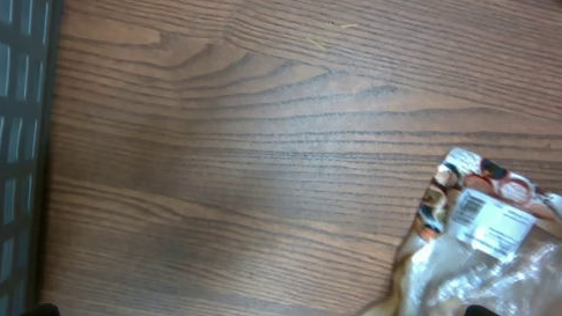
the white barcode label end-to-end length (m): 0.067
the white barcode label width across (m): 0.043
